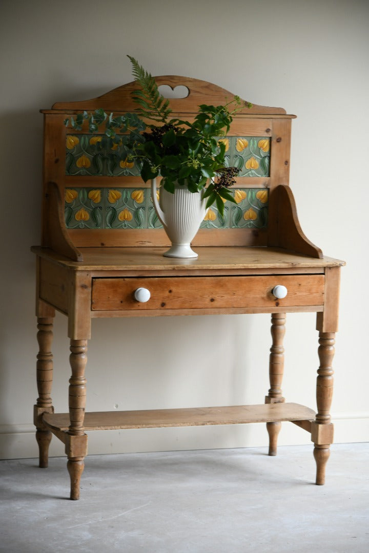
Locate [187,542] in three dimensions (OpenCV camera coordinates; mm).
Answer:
(11, 868, 4183)

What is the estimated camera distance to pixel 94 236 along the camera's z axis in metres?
5.25

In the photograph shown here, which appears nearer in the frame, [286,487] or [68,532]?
[68,532]

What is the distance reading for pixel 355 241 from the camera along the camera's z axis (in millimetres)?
5989

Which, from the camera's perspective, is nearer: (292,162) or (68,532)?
(68,532)

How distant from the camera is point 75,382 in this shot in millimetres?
4532

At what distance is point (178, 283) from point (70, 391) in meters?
0.54

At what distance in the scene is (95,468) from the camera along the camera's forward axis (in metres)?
5.32

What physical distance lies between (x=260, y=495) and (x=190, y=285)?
35.5 inches

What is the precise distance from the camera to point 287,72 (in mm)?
5704

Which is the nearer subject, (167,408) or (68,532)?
(68,532)

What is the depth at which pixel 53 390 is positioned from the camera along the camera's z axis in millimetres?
5525

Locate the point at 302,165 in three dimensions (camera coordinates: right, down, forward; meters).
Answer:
(0.53, -0.50, 5.80)

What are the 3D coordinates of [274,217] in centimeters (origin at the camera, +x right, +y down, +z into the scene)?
(39, -26, 556)

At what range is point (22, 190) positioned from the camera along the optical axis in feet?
17.4

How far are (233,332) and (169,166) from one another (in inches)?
51.9

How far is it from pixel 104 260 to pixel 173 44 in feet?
4.25

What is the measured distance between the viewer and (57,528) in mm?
4306

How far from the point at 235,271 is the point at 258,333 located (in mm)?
1217

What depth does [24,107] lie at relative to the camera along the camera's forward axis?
17.2 feet

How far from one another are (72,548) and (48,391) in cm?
121
